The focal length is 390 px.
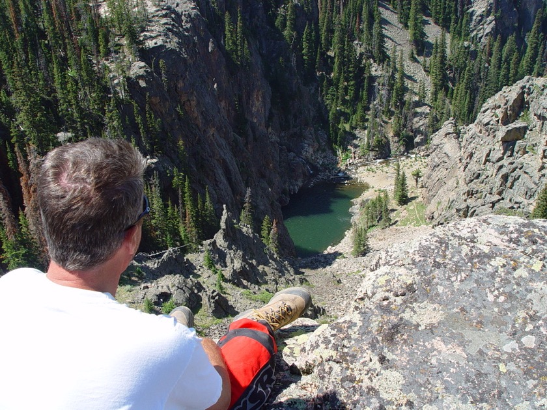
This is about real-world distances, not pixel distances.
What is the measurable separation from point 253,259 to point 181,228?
415 inches

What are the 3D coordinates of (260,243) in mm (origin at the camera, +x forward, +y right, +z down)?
(40875, -1332, 4065)

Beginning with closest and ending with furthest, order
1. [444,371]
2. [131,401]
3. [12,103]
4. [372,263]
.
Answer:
[131,401] < [444,371] < [372,263] < [12,103]

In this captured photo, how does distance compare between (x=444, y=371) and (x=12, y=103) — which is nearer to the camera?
(x=444, y=371)

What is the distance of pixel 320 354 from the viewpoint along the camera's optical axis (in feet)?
16.8

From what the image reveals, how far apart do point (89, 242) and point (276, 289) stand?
2895 centimetres

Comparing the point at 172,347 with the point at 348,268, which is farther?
the point at 348,268

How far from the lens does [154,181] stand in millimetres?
45344

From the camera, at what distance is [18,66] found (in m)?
49.8

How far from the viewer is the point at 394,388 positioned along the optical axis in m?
4.38

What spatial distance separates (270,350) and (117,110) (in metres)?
50.1

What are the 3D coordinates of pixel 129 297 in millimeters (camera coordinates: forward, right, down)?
(18234, -6752, 4344)

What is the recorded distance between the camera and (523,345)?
443 centimetres

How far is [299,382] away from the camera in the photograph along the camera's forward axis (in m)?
5.05

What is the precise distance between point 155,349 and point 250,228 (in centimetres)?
3863

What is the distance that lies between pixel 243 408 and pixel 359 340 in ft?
5.51

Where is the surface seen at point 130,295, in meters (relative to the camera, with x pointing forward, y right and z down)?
(18.44, -6.77, 4.30)

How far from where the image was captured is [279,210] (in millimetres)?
69938

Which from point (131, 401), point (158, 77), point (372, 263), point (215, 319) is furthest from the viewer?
point (158, 77)

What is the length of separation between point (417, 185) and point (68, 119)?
60.9 meters

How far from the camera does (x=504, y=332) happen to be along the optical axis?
4.55 meters

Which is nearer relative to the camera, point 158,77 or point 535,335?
point 535,335

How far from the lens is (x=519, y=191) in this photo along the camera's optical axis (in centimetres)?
4966
